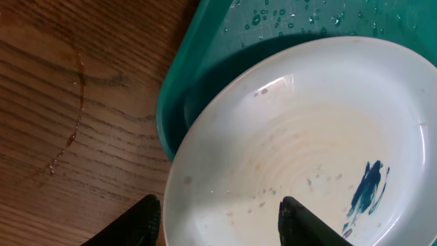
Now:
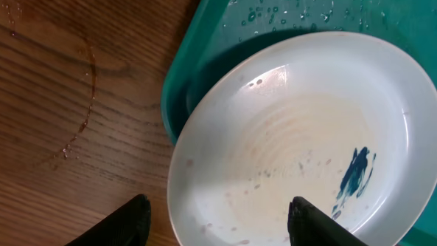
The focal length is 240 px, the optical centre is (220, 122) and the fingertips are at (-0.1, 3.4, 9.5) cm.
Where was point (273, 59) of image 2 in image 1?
[281, 67]
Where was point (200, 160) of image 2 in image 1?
[199, 177]
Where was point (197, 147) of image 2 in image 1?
[196, 163]
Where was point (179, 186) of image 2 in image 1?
[177, 206]
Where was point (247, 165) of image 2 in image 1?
[251, 182]
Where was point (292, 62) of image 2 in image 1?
[301, 70]
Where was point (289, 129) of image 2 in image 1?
[297, 143]
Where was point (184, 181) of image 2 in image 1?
[182, 200]
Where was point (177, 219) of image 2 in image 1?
[174, 242]
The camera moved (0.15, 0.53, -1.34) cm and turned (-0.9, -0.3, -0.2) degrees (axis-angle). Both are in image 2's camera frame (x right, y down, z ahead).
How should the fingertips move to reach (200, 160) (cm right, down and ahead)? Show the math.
Match in image 1: (199, 177)
Lens distortion: small
Without the rotation = (199, 177) rotated by (0.9, 0.3, 0.2) degrees = (200, 173)
Disparity in y = 173 - 160 = 13 px
Pixels from centre = 173 - 122 = 51 px
Depth = (focal length × move down - pixels from centre × move ahead) / disparity = (240 × 0.53 - 51 × (-1.34)) / 13 = (127.2 - (-68.34)) / 13 = 195.54 / 13 = 15.0 cm
Right of the camera = (x - centre x) × depth / focal length = (200 - 220) × 15.0 / 240 = -1.2 cm
Down from the camera = (y - centre y) × depth / focal length = (160 - 122) × 15.0 / 240 = 2.4 cm
Offset = (right, down, depth) - fingertips = (-1.2, 2.4, 15.0) - (-0.1, 3.4, 9.5) = (-1.1, -1.0, 5.5) cm
Between the fingers? no
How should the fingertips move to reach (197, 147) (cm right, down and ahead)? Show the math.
Match in image 1: (196, 163)
Lens distortion: small
Without the rotation = (196, 163) rotated by (0.9, 0.3, 0.2) degrees = (197, 159)
Disparity in y = 159 - 147 = 12 px
Pixels from centre = 159 - 122 = 37 px
Depth = (focal length × move down - pixels from centre × move ahead) / disparity = (240 × 0.53 - 37 × (-1.34)) / 12 = (127.2 - (-49.58)) / 12 = 176.78 / 12 = 14.7 cm
Right of the camera = (x - centre x) × depth / focal length = (197 - 220) × 14.7 / 240 = -1.4 cm
Down from the camera = (y - centre y) × depth / focal length = (147 - 122) × 14.7 / 240 = 1.5 cm
Offset = (right, down, depth) - fingertips = (-1.4, 1.5, 14.7) - (-0.1, 3.4, 9.5) = (-1.3, -1.9, 5.2) cm
Between the fingers? no
